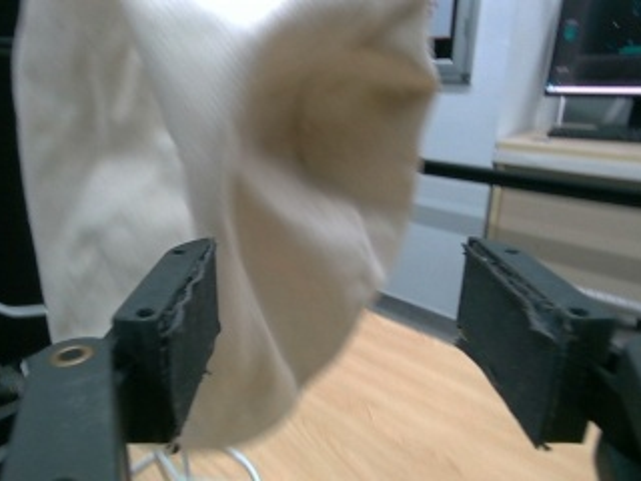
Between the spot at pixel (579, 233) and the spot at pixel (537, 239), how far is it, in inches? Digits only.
4.5
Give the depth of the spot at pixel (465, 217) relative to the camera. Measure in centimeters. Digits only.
149.8
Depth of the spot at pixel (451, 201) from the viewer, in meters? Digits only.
1.510
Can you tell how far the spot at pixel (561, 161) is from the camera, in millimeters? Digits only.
1227
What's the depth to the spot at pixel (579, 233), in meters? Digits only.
1.300
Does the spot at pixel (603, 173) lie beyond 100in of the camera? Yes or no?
No.
